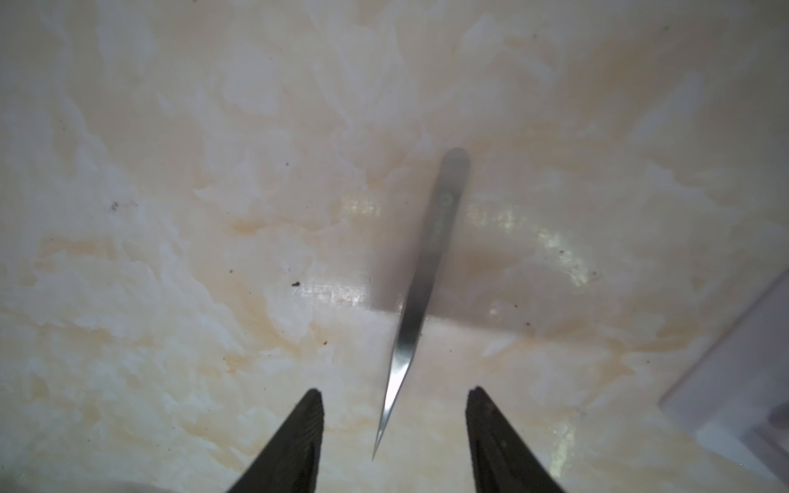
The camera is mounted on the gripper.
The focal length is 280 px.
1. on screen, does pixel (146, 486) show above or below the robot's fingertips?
Below.
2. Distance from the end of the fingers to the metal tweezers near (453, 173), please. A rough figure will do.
8 centimetres.
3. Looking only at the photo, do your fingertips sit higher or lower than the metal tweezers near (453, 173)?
Lower.
